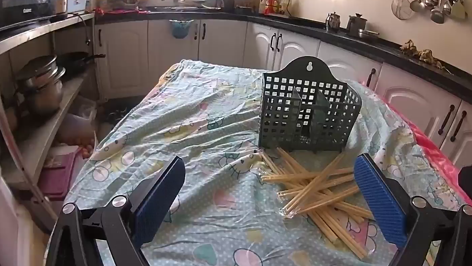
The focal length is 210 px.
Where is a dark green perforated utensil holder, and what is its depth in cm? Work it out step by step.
Location: (309, 110)
Endpoints: (307, 149), (314, 57)
Apparent span = sqrt((314 - 307)^2 + (149 - 57)^2) = 92 px
Real span ≈ 17.6 cm
Depth = focal length * real span / apparent span = 210 * 17.6 / 92 = 40.2 cm
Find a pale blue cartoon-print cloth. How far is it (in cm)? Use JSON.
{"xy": [226, 250], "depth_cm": 18.6}
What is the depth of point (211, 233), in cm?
20.4
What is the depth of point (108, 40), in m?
1.11
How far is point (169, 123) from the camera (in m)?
0.39
